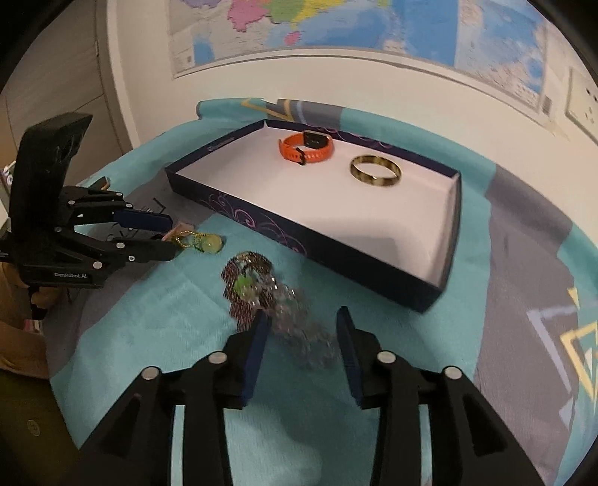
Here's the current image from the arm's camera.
What is the distance between the camera and point (227, 264)? No need to be exact. Say it as you would aloud.
Seventeen centimetres
Now find how far point (308, 302) is from point (194, 218). No need to be exact. Say it as you would aloud.
Fourteen centimetres
Estimate, in the real 3D scene, the distance from point (227, 264) to point (322, 168). No need to be exact. Say it as you would aloud.
Sixteen centimetres
Please report how much more distance separates the camera from point (244, 259) than from point (392, 344). No need to be exact. Say it as you would aloud.
Four centimetres
